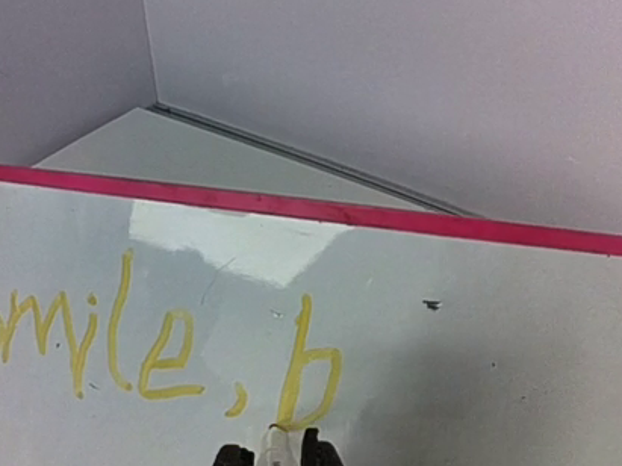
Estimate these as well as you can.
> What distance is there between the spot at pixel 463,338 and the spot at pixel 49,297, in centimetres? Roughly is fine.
13 cm
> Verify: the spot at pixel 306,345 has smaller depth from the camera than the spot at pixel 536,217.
yes
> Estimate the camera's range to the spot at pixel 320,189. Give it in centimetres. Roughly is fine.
59 cm
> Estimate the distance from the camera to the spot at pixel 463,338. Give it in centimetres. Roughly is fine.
14 cm
